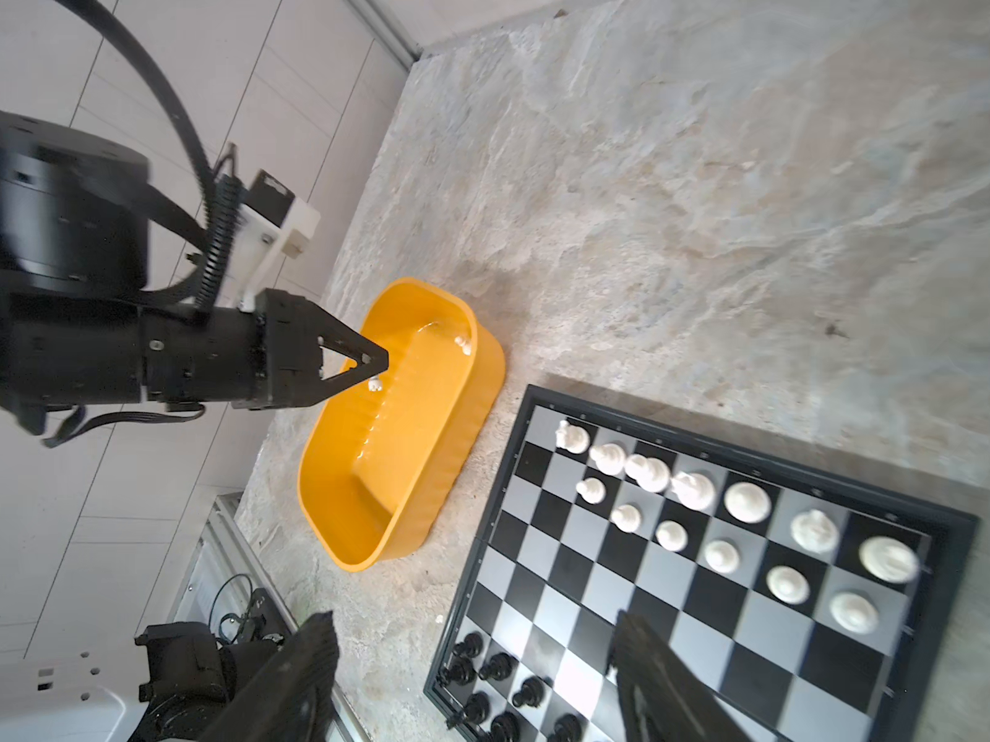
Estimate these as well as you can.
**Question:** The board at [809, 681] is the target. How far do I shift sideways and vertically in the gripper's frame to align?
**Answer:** 16.9cm right, 12.0cm down

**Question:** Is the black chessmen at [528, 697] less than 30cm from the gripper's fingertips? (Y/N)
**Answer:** Y

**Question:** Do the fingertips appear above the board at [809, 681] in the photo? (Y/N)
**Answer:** Y

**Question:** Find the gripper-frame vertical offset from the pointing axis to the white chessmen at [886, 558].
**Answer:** 6.1cm down

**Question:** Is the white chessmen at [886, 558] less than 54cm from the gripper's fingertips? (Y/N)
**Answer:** Y

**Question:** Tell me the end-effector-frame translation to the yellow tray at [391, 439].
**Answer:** 8.4cm left, 15.7cm down, 33.3cm forward

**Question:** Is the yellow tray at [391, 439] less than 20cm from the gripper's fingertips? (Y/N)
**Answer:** N

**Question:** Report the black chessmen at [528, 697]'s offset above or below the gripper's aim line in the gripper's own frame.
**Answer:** 20.6cm down

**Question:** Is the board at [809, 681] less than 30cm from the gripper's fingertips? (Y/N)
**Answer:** Y

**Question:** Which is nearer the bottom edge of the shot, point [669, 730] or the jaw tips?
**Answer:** point [669, 730]

